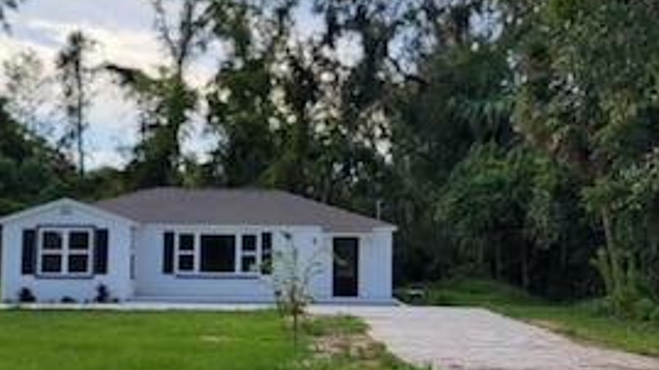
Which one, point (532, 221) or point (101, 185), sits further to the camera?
point (101, 185)

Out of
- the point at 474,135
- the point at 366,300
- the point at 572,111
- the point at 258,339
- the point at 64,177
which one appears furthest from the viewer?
the point at 64,177

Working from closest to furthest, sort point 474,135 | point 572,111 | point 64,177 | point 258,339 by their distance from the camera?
1. point 258,339
2. point 572,111
3. point 474,135
4. point 64,177

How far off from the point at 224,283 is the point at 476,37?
1825 cm

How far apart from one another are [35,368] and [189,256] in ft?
63.2

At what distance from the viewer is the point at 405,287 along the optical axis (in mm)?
36861

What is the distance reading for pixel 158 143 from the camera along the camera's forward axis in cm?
4524

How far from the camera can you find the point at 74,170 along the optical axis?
51.6 meters

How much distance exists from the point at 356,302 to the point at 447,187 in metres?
7.68

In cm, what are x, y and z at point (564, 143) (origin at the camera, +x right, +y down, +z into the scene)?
(556, -99, 2713)

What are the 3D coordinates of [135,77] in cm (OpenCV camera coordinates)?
(-796, -443, 4688)

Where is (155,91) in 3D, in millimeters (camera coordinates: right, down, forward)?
(-7020, -3757, 46021)

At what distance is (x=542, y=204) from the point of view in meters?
30.7

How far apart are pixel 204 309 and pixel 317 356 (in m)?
11.0

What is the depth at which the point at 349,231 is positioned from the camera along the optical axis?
32.2 m

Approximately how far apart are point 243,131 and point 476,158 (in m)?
11.2

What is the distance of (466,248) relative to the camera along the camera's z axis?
37876mm

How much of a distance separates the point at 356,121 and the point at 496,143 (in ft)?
27.8

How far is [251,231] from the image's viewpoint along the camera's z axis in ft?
103

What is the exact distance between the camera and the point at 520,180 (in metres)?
34.0

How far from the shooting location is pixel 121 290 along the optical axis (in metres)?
29.3

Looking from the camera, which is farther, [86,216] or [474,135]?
[474,135]
